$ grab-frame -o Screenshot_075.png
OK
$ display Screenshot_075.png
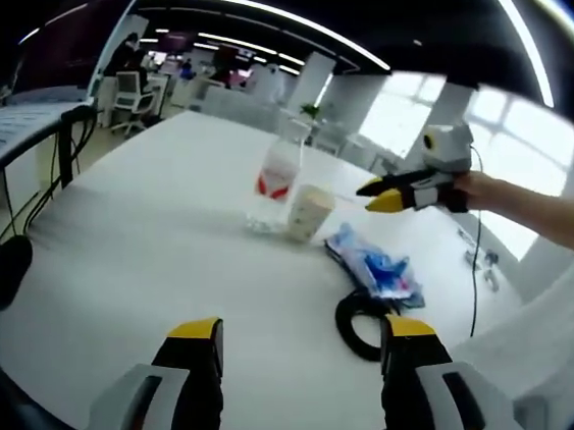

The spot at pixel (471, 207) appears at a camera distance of 9.4 inches.
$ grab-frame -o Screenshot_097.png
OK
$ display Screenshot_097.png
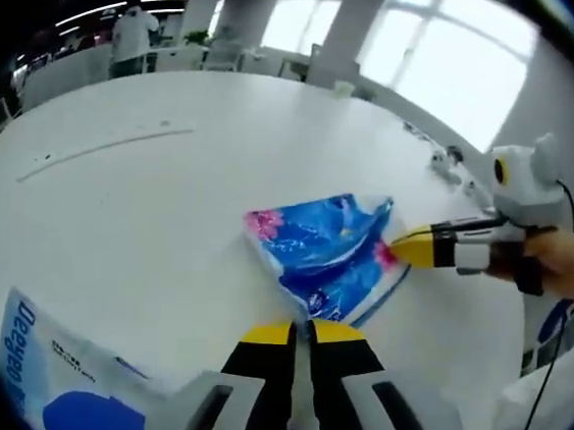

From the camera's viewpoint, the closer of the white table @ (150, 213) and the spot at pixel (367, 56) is the white table @ (150, 213).
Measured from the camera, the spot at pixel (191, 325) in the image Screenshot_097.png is 4.0 inches away.
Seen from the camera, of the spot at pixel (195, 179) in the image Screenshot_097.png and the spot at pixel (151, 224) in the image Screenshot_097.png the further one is the spot at pixel (195, 179) in the image Screenshot_097.png.
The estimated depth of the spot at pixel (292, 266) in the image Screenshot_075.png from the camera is 12.0 inches.
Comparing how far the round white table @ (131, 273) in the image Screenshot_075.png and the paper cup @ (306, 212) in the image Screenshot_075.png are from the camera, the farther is the paper cup.
